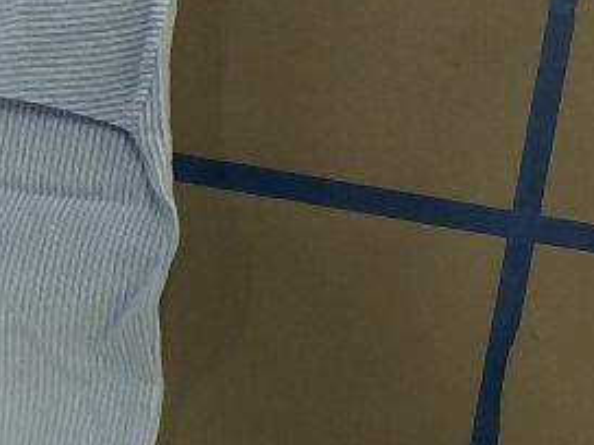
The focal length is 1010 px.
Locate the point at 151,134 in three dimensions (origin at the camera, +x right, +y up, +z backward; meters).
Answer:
(-0.048, 0.030, -0.348)

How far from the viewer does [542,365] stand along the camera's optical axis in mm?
357

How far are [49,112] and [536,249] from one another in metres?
0.176

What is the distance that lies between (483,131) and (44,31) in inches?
6.07

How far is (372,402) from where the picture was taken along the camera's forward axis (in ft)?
1.198

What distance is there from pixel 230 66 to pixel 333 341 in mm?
103

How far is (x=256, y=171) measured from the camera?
1.180 ft

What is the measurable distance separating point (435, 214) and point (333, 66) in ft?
0.209

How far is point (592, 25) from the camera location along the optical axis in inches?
13.39

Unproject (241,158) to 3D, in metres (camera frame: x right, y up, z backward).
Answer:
(-0.019, 0.023, -0.360)

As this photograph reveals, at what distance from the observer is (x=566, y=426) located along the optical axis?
358 mm

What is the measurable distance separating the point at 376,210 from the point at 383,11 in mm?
70

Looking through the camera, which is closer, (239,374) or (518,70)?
(518,70)

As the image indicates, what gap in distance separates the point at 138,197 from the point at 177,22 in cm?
6.2

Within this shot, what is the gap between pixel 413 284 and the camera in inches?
14.11

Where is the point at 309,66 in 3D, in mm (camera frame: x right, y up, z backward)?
(4, 55, -353)

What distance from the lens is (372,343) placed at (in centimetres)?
36.3

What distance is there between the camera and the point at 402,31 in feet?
1.142

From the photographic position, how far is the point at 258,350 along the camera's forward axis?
36.7 cm
